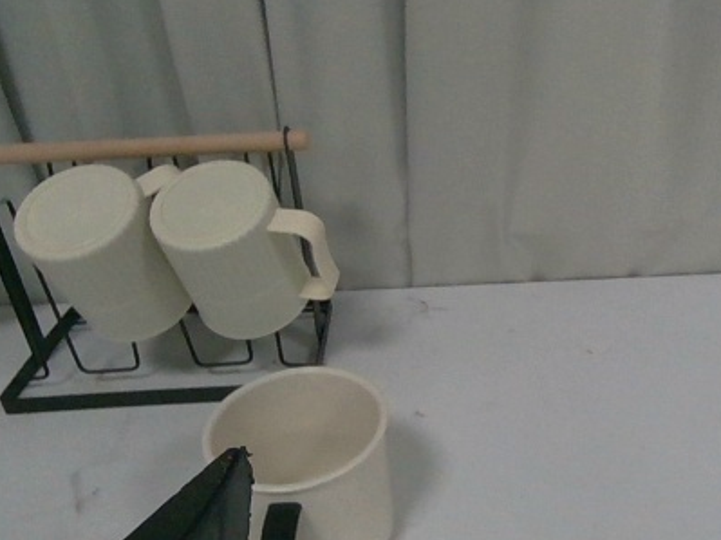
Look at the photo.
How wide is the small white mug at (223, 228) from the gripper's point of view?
8 centimetres.

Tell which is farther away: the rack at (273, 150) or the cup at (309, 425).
The rack.

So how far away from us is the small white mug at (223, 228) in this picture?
43 centimetres.

